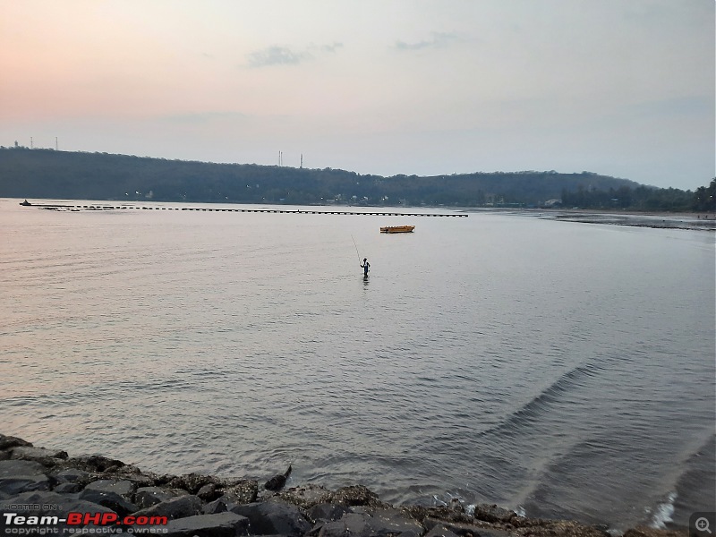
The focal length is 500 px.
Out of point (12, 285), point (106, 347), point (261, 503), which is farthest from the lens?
point (12, 285)

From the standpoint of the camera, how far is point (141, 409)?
12.9 meters

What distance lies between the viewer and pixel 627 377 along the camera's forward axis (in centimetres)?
1617

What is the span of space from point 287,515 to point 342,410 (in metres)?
5.87

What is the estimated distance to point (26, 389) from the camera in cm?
1416

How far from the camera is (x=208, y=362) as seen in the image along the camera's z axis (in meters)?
16.9

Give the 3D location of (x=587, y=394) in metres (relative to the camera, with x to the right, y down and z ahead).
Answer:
(6.74, 3.69, 14.69)

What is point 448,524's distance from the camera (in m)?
7.71

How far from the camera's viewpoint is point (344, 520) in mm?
7324

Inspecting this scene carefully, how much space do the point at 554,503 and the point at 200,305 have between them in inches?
826

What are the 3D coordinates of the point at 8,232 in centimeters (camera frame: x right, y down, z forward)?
(-4859, -504, 6956)

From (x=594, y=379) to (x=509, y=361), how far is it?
2841mm

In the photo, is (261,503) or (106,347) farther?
(106,347)

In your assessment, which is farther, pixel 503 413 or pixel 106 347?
pixel 106 347

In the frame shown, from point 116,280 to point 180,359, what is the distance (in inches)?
763

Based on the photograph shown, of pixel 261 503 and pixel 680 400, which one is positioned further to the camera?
pixel 680 400

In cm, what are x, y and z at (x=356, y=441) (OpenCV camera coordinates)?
(-3, 394, 1140)

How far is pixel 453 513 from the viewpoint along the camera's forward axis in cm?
840

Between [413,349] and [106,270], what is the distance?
93.3 feet

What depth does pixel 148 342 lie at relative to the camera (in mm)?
19125

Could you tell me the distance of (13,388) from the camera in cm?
1420

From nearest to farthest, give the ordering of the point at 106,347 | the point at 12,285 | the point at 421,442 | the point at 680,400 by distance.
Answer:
the point at 421,442 → the point at 680,400 → the point at 106,347 → the point at 12,285

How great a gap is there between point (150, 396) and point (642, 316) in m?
23.4
